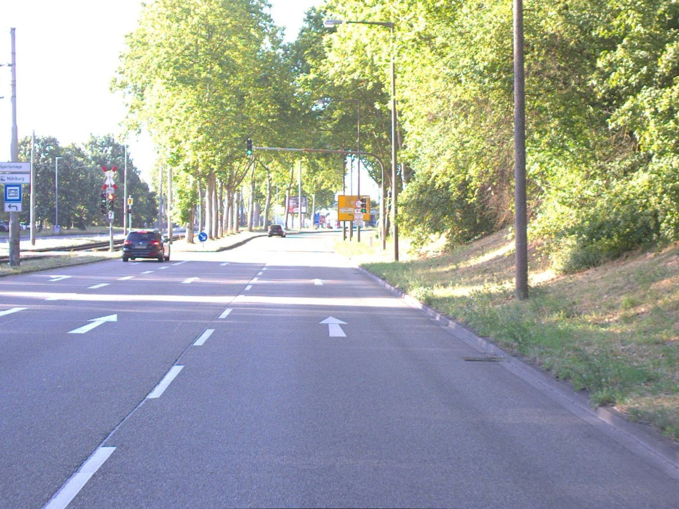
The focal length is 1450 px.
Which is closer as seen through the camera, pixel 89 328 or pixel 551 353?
pixel 551 353

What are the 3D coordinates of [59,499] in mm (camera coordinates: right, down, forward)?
(-1625, 1414, 8423)

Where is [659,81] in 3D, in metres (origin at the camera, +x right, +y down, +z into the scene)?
(6.39, -3.44, 29.10)

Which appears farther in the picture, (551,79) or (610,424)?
(551,79)

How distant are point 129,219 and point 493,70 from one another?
155 feet

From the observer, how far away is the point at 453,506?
8.27 m

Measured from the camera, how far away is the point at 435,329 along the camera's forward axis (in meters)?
22.7

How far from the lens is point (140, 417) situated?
39.8 feet

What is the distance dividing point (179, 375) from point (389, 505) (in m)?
7.42

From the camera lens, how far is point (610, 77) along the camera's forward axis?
28690 mm

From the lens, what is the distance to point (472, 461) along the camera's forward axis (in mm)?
9798

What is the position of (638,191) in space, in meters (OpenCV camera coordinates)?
(5.60, -1.17, 27.29)

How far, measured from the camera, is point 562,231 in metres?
33.8

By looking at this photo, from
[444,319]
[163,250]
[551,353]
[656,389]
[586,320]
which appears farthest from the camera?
[163,250]

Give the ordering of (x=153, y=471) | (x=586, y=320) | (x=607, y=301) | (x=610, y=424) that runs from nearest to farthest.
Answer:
(x=153, y=471) → (x=610, y=424) → (x=586, y=320) → (x=607, y=301)

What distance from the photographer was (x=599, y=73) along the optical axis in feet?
97.1

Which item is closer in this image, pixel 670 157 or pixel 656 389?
pixel 656 389

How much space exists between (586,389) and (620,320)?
7865 millimetres

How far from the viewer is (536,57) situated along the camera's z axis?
25696mm

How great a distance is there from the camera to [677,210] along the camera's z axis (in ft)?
86.1

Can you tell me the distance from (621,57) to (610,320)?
26.9ft

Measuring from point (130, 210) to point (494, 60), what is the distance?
47003 millimetres

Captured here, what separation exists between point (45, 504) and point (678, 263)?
18768 millimetres
